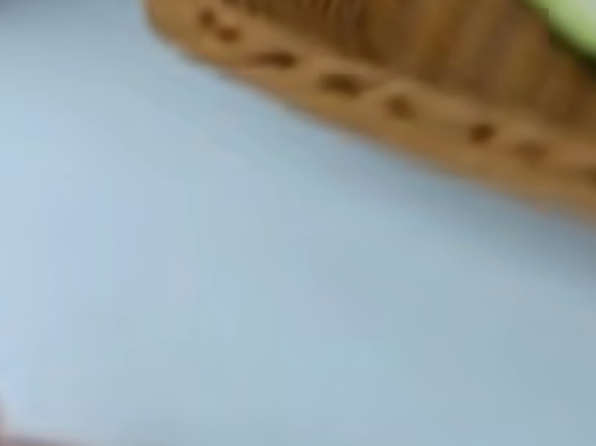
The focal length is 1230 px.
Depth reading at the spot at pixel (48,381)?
30.3cm
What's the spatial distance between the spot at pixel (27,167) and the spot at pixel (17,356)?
5.1cm
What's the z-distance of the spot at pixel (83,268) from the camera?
31.4cm
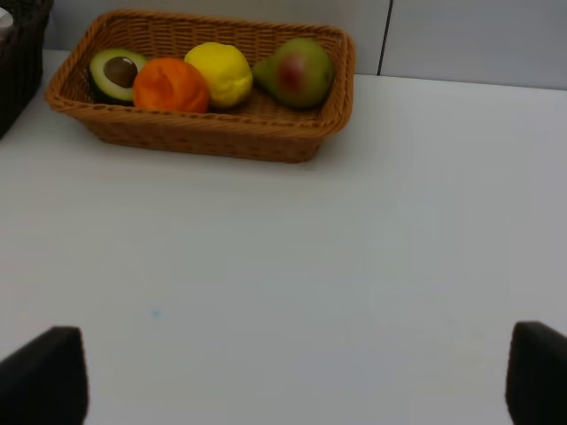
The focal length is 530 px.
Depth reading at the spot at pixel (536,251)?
45.6cm
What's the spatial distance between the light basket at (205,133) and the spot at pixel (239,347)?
20.6cm
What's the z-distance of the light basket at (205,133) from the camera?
49.4cm
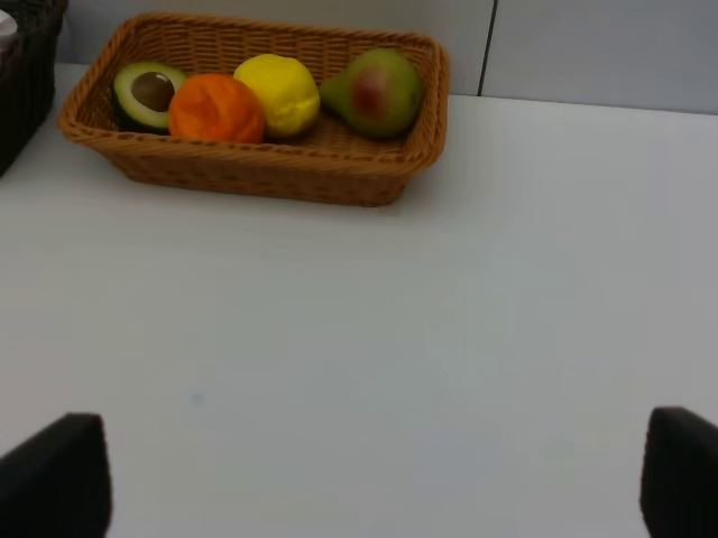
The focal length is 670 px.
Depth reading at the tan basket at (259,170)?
49.8cm
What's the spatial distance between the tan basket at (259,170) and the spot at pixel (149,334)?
14.3cm
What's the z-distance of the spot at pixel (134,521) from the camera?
35.3cm
